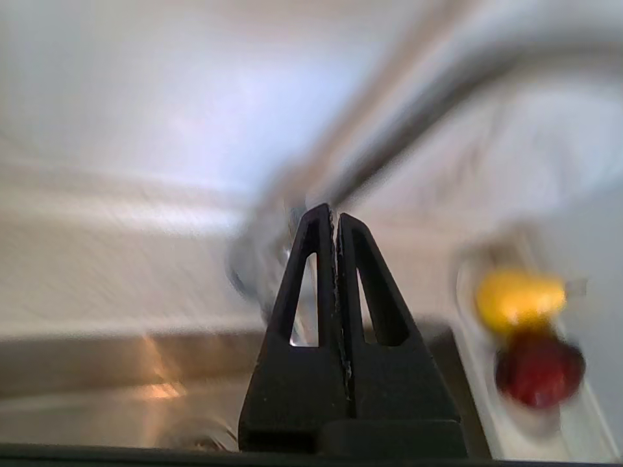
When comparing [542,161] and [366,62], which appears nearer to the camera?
[366,62]

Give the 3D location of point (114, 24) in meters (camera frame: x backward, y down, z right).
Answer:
(-0.209, -0.106, -0.100)

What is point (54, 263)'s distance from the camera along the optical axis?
0.997ft

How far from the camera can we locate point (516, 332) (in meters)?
0.464

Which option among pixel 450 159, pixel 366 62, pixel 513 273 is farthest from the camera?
pixel 513 273

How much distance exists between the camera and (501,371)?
45.0cm

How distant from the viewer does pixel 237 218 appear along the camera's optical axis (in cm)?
37.6

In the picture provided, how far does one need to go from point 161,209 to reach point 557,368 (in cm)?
40.2

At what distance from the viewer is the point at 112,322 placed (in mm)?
306

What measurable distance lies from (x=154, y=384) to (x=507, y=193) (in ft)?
1.491

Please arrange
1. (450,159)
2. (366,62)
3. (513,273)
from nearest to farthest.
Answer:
(366,62) → (450,159) → (513,273)

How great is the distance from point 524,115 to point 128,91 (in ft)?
0.993

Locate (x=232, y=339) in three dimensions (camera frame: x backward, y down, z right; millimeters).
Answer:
(-413, 105, -79)

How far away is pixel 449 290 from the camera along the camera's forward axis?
1.670 ft

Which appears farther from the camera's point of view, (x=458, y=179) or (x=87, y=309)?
(x=458, y=179)

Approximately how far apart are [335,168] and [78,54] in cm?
20.7

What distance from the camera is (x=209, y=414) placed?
49.8 centimetres

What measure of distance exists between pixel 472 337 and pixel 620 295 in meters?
0.154

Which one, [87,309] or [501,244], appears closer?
[87,309]

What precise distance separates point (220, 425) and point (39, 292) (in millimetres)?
293

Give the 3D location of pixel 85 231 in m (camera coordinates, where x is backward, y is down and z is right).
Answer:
(-0.326, -0.002, -0.179)

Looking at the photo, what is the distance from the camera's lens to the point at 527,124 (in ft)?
1.202

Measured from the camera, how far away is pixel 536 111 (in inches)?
13.89
